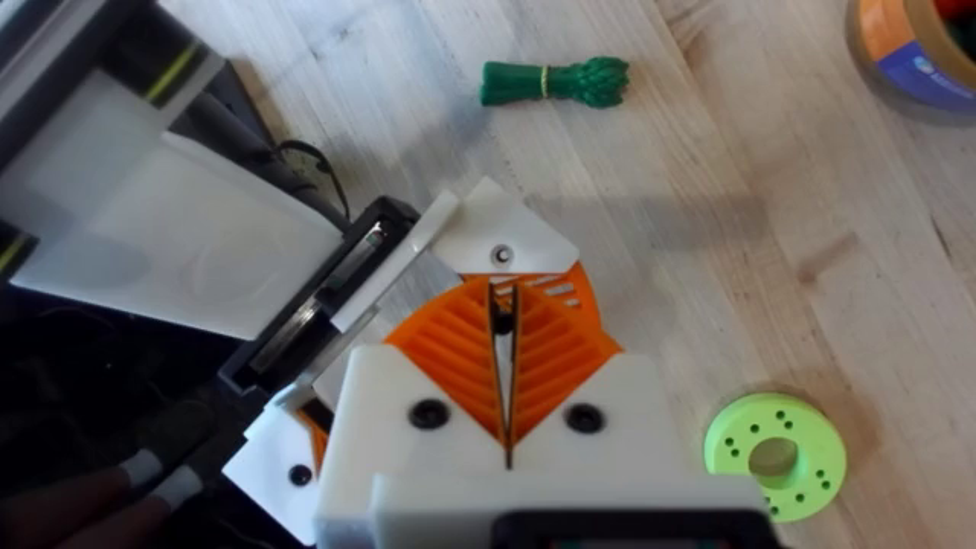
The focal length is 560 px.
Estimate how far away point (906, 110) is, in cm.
36.1
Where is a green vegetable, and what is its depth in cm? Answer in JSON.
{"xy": [557, 80], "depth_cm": 37.3}
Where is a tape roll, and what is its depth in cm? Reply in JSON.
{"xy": [915, 44], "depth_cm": 28.8}
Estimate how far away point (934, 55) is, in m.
0.280
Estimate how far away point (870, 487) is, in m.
0.394
